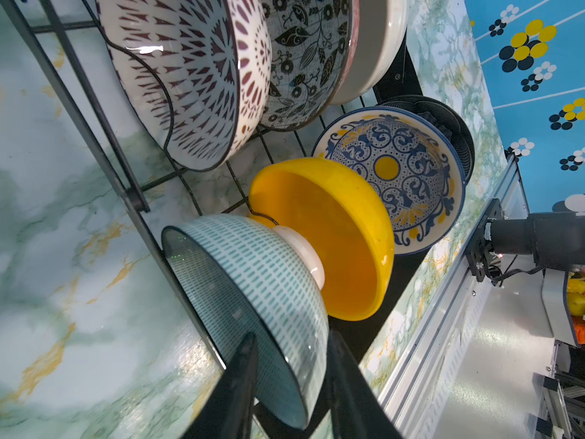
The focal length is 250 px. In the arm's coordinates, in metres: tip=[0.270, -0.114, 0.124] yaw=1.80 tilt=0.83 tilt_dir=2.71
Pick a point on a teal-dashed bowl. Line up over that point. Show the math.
Teal-dashed bowl: at (248, 273)
Where the gripper would land: (287, 346)
Error right in the image ~ -0.013 m
Error up in the image ~ 0.026 m
Image right, in the arm's axes = (cos(yaw), sin(yaw)) = (cos(1.80), sin(1.80)) = (-0.227, 0.974)
Image up, in the arm's axes = (-sin(yaw), cos(yaw)) = (-0.974, -0.227)
Move = error right * image right + error up * image up = -0.013 * (-0.227, 0.974) + 0.026 * (-0.974, -0.227) = (-0.022, -0.019) m
New position = tip + move = (0.270, -0.114) + (-0.022, -0.019) = (0.248, -0.133) m
Length of the move = sqrt((-0.022)**2 + (-0.019)**2) = 0.029 m
Lined up before moving (within 0.02 m)? 0.029 >= 0.02, so no
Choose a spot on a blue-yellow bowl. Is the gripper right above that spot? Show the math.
Blue-yellow bowl: at (415, 178)
Where the gripper would land: (287, 346)
Error right in the image ~ 0.161 m
Error up in the image ~ 0.093 m
Image right, in the arm's axes = (cos(yaw), sin(yaw)) = (cos(1.80), sin(1.80)) = (-0.227, 0.974)
Image up, in the arm's axes = (-sin(yaw), cos(yaw)) = (-0.974, -0.227)
Move = error right * image right + error up * image up = 0.161 * (-0.227, 0.974) + 0.093 * (-0.974, -0.227) = (-0.127, 0.136) m
New position = tip + move = (0.270, -0.114) + (-0.127, 0.136) = (0.143, 0.022) m
Length of the move = sqrt((-0.127)**2 + 0.136**2) = 0.186 m
Lined up (within 0.02 m)? 0.186 >= 0.02, so no
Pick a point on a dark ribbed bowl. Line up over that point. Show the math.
Dark ribbed bowl: at (457, 125)
Where the gripper would land: (287, 346)
Error right in the image ~ 0.174 m
Error up in the image ~ 0.131 m
Image right, in the arm's axes = (cos(yaw), sin(yaw)) = (cos(1.80), sin(1.80)) = (-0.227, 0.974)
Image up, in the arm's axes = (-sin(yaw), cos(yaw)) = (-0.974, -0.227)
Move = error right * image right + error up * image up = 0.174 * (-0.227, 0.974) + 0.131 * (-0.974, -0.227) = (-0.167, 0.140) m
New position = tip + move = (0.270, -0.114) + (-0.167, 0.140) = (0.103, 0.026) m
Length of the move = sqrt((-0.167)**2 + 0.140**2) = 0.218 m
Lined up before moving (within 0.02 m)? 0.218 >= 0.02, so no
